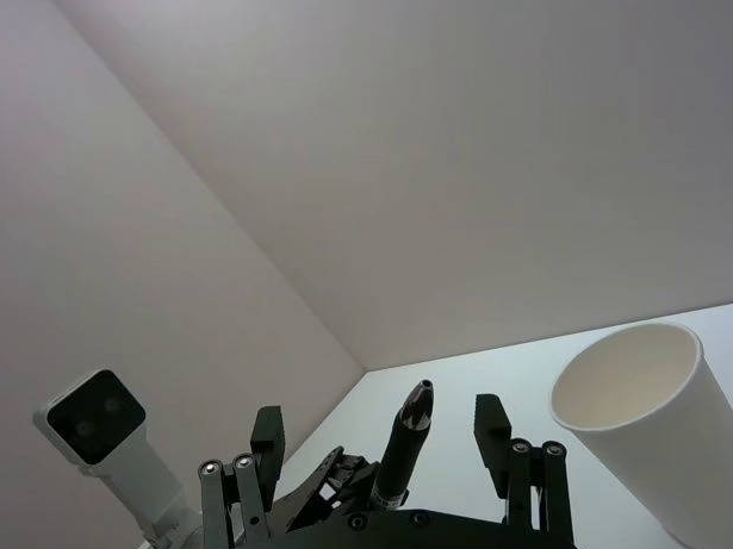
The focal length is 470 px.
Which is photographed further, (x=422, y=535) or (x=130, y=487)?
(x=130, y=487)

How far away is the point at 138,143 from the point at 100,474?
2.236 feet

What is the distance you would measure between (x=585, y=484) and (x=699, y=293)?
0.21 meters

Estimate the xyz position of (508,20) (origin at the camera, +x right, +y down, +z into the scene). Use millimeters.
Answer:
(119, -212, 391)

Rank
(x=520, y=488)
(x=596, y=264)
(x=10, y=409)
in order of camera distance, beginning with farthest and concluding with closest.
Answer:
1. (x=10, y=409)
2. (x=596, y=264)
3. (x=520, y=488)

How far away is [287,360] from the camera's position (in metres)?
0.86

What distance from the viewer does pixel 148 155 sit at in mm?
806

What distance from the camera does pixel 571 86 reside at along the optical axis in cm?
39.3

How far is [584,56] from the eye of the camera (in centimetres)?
37.3

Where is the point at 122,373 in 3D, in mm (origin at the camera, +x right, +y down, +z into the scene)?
(-371, 150, 708)

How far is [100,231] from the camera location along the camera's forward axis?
73.7 cm

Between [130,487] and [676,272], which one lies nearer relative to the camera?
[130,487]

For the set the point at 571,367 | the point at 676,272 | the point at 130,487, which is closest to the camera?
the point at 130,487

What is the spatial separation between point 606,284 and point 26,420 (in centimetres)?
75.4

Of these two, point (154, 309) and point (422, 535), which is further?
point (154, 309)

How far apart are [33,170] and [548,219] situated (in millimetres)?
733

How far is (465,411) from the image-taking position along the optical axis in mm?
570

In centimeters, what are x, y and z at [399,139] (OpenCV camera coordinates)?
(3.8, -15.4, 53.9)

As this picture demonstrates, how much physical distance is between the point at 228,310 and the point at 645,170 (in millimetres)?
657

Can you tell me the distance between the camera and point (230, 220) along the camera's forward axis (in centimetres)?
86.0

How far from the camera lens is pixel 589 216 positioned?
455 mm

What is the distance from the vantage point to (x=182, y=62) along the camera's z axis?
687 millimetres

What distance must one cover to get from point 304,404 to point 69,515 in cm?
37.9
